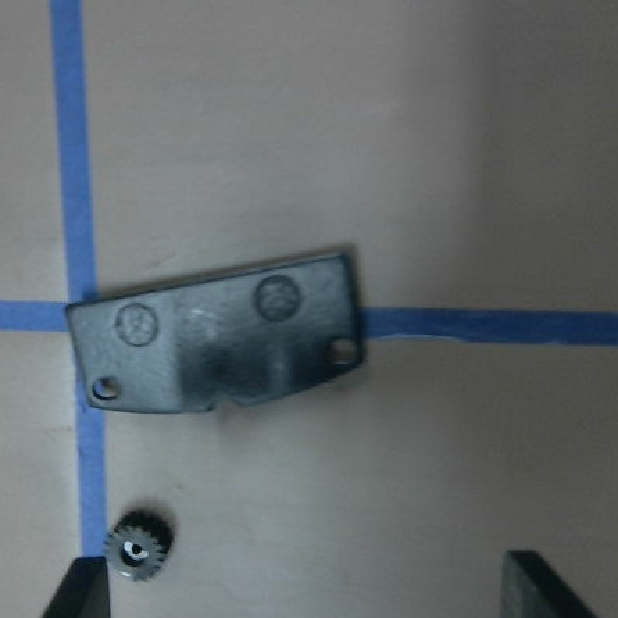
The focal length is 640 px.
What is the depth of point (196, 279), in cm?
19.9
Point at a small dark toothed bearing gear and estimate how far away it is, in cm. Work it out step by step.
Position in the image: (138, 545)
Endpoints: (120, 571), (158, 517)
Size in the image = √((158 − 120)² + (571 − 517)²) = 66 px
True size ≈ 2.2 cm
Distance from the camera = focal length × true size / size in the image = 640 × 2.2 / 66 = 21.3 cm
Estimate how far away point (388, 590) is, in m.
0.217
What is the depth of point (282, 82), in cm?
18.6
